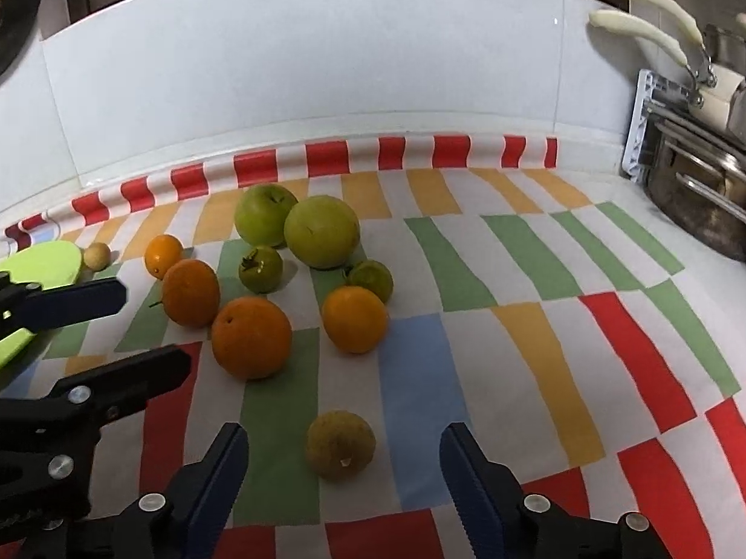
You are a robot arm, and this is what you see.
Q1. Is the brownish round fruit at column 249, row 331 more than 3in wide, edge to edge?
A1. no

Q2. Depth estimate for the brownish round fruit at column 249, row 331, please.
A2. The camera is 17.2cm from the brownish round fruit at column 249, row 331.

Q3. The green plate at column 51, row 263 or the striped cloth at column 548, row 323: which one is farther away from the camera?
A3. The more distant is the green plate.

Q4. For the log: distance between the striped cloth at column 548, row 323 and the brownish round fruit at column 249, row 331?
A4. Somewhere around 17.2cm.

